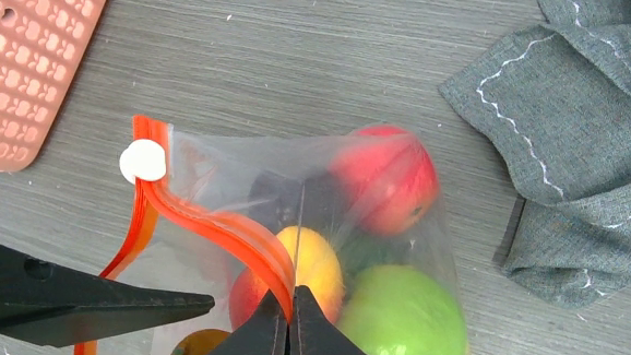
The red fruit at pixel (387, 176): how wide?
Best guess: 7.2 centimetres.
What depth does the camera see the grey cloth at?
Close to 31.8 centimetres.
